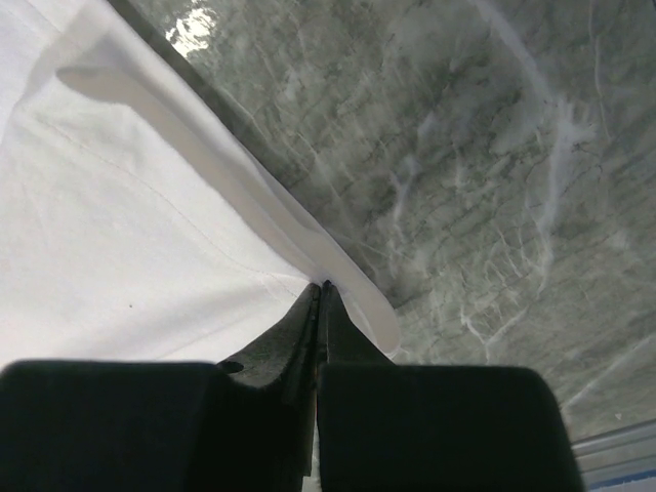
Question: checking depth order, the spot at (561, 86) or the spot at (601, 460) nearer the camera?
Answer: The spot at (561, 86)

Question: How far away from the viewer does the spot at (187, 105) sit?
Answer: 12.8 cm

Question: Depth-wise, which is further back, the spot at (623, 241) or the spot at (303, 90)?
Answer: The spot at (623, 241)

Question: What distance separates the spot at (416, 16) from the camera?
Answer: 11.1 cm

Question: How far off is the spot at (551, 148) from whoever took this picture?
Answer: 13.5 cm

